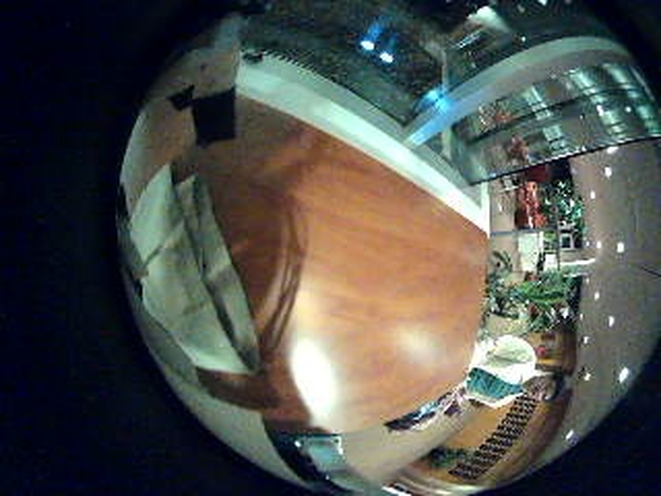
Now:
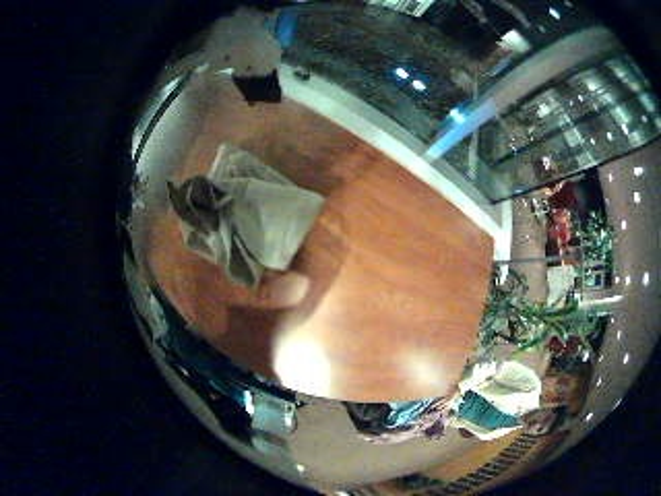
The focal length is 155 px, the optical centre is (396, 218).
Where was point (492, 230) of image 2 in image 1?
[474, 213]
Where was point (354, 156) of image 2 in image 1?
[332, 169]
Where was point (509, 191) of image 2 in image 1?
[487, 173]
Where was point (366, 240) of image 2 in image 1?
[373, 288]
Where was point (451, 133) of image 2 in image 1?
[435, 120]
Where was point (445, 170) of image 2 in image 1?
[426, 155]
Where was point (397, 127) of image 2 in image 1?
[366, 105]
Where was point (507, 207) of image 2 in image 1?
[484, 187]
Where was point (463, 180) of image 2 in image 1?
[442, 162]
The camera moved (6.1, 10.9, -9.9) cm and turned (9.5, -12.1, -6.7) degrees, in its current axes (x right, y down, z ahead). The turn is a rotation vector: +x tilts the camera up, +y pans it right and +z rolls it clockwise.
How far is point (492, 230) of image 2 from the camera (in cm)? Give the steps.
In image 1: (474, 213)
Lens distortion: too large to triangulate
Depth by eye ≈ 100.1 cm
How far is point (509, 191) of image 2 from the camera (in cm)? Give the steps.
In image 1: (487, 173)
Lens distortion: too large to triangulate
Depth by eye ≈ 94.5 cm
